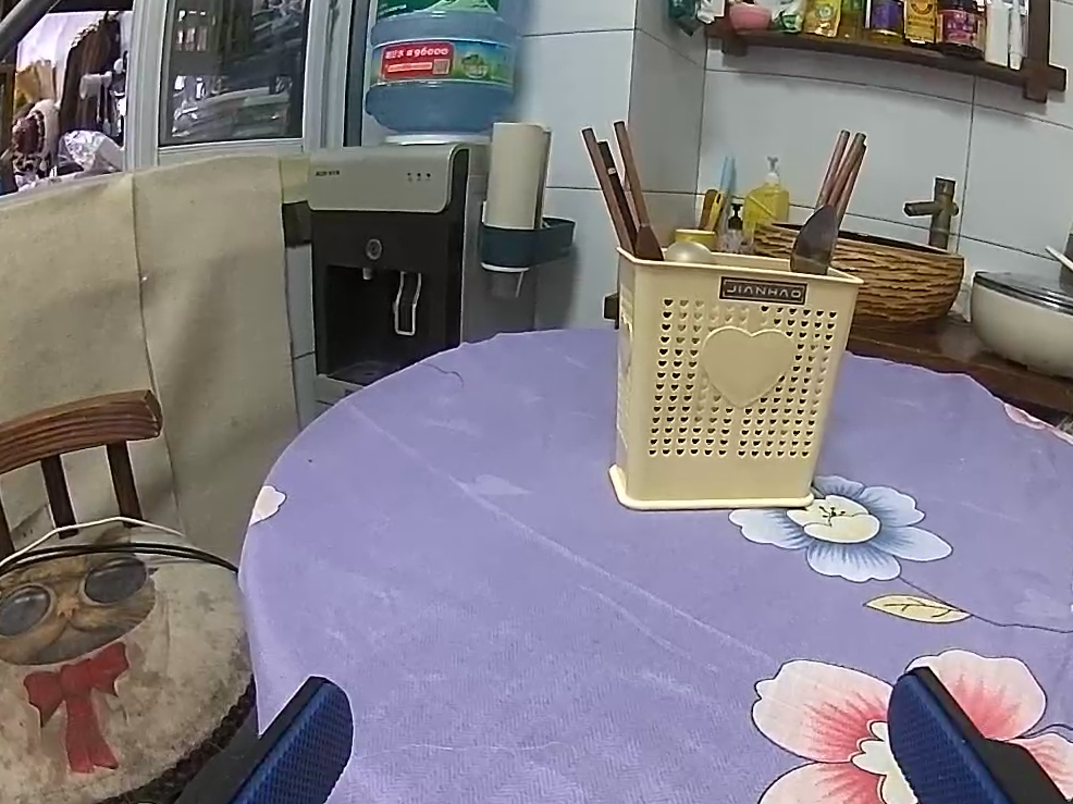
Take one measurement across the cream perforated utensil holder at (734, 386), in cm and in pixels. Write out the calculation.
Physical span ≈ 13.5 cm
Edges: (618, 378), (833, 387)
Apparent span = √((833 − 618)² + (387 − 378)²) = 215 px
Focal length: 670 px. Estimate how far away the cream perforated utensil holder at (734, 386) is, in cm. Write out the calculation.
Depth = focal length × physical span ÷ apparent span = 670 × 13.5 ÷ 215 = 42.1 cm
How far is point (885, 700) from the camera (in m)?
0.27
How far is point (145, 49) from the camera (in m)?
0.63
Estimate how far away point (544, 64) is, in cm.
103.3
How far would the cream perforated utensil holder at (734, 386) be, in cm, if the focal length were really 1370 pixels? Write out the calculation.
Depth = focal length × physical span ÷ apparent span = 1370 × 13.5 ÷ 215 = 86.0 cm
